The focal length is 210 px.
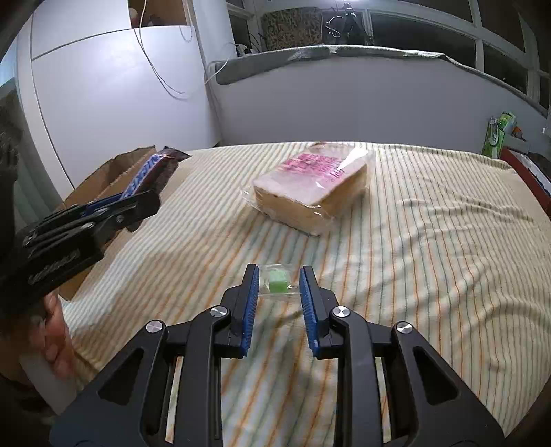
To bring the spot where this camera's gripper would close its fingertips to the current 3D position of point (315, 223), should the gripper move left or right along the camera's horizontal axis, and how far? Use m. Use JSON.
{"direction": "right", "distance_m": 0.030}

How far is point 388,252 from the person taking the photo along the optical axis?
0.480ft

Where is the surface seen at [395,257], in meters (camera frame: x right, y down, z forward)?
(0.090, 0.030, 0.142)

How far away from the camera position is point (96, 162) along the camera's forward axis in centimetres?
32.5

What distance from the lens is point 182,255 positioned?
17.9 cm

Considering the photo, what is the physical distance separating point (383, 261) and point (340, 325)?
0.09m

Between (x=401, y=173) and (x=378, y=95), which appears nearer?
(x=401, y=173)

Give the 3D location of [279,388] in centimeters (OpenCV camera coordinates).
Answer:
(0.2, 9.4, 9.0)

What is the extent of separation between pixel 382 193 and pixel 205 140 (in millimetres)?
676

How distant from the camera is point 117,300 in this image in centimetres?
14.5

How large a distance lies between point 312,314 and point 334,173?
0.13 meters

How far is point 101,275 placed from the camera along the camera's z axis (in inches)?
6.71

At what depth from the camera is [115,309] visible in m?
0.14

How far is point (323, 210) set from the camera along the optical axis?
0.17 m

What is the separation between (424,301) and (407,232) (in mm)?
66

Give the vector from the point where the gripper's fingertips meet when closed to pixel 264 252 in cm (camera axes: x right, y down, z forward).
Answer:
(-1.0, -0.8, 4.0)

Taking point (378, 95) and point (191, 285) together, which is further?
point (378, 95)

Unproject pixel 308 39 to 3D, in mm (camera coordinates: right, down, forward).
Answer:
(192, -1047, 908)

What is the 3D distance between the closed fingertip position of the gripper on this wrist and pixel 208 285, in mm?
59

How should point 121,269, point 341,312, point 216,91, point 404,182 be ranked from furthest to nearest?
point 216,91 → point 404,182 → point 121,269 → point 341,312

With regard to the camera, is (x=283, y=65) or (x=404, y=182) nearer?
(x=404, y=182)

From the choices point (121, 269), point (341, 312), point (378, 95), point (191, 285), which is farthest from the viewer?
point (378, 95)

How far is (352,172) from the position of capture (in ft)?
0.59

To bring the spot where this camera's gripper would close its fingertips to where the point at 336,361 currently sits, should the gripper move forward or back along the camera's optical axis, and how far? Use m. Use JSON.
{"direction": "back", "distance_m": 0.033}

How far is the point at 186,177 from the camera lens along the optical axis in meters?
0.30

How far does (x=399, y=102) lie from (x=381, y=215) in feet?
1.95

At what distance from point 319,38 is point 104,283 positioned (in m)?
1.39
